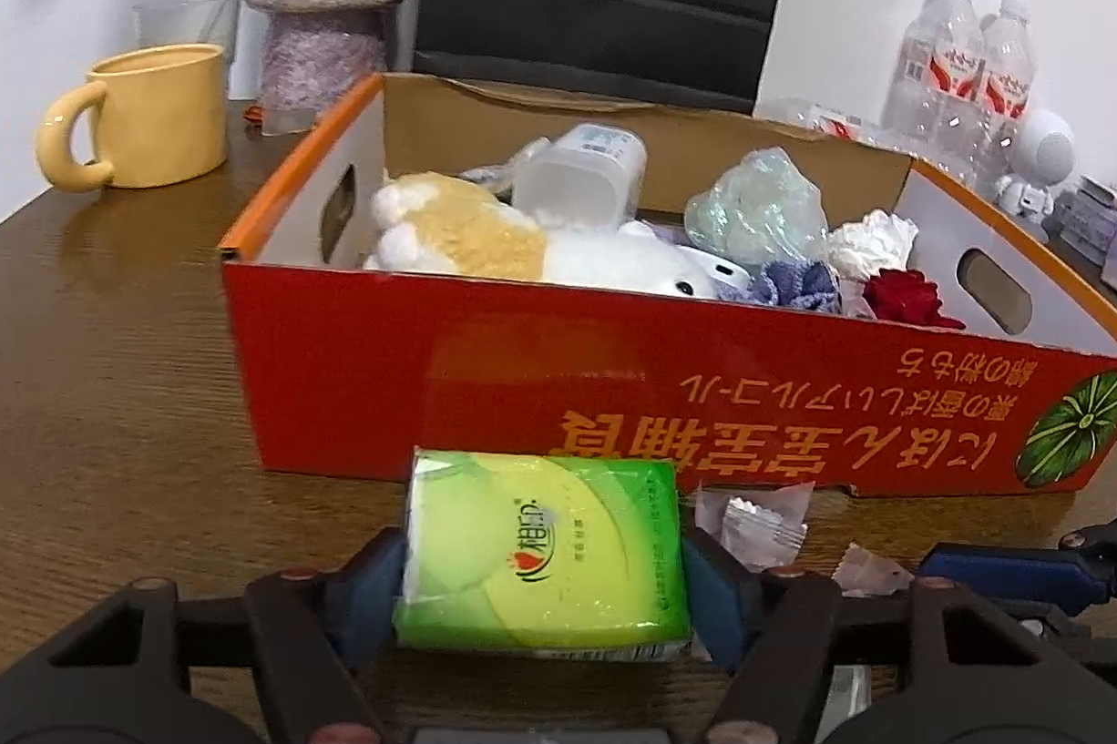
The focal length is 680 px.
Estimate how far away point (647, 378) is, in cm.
17.2
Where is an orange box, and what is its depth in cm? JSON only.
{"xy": [360, 367], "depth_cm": 16.7}
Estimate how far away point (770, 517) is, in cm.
18.4
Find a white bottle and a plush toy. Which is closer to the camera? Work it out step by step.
White bottle: pixel (937, 66), depth ~ 49.1 cm
Plush toy: pixel (441, 223), depth ~ 20.4 cm
Comparison: 20.4 < 49.1
Answer: plush toy
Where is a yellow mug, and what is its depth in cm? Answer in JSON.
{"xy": [158, 104], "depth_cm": 33.4}
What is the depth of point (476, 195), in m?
0.24
